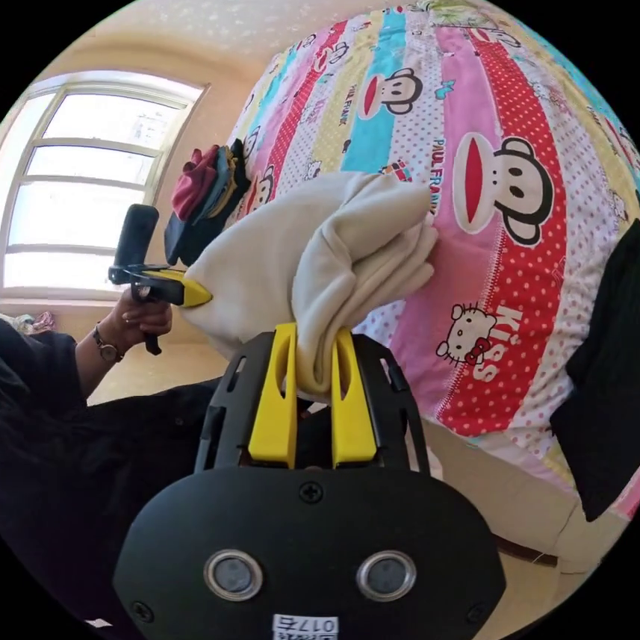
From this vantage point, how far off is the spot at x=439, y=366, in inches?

It's roughly 10.5 inches from the lens.

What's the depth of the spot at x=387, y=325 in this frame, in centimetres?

Close to 32.4 centimetres.

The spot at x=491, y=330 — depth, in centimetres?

That's 22.9 centimetres.

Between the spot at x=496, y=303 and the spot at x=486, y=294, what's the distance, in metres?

Around 0.018 metres.

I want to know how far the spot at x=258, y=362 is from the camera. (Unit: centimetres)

It's about 8.7 centimetres away.

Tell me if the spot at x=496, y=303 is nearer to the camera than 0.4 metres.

Yes.

